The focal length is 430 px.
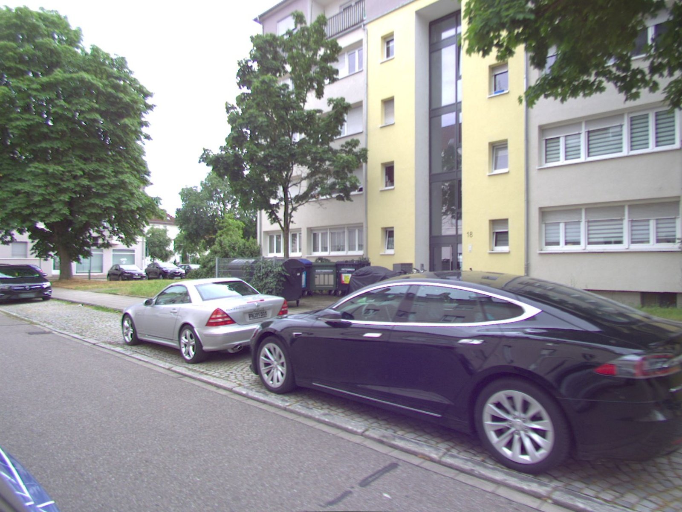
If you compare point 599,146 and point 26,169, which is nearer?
point 599,146

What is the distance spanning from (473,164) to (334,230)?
7.65 m

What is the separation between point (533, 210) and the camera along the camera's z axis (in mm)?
14242

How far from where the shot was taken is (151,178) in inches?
1259

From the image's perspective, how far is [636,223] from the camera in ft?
41.2

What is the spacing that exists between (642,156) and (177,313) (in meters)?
13.1

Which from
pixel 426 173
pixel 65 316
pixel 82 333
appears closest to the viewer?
pixel 82 333

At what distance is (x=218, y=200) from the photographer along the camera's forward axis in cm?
5707

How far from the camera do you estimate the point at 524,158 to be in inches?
568

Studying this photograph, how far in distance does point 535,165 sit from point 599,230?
284 cm

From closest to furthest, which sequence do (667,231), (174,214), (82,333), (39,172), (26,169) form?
(82,333) < (667,231) < (39,172) < (26,169) < (174,214)

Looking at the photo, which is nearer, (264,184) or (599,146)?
(599,146)

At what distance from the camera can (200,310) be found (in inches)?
263

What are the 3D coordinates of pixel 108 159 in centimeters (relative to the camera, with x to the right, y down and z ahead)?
(-1432, -575, 2642)

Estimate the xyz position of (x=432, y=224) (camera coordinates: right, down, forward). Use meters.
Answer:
(3.94, -1.32, 18.33)

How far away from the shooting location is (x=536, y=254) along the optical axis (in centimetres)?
1417

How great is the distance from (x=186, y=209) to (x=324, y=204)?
39.3 meters

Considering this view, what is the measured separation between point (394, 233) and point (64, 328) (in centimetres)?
1204

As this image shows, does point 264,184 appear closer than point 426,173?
Yes

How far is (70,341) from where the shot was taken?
882cm

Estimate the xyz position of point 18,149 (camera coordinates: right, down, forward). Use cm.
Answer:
(-1973, -634, 2638)

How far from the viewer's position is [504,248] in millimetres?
15174

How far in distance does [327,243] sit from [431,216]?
216 inches
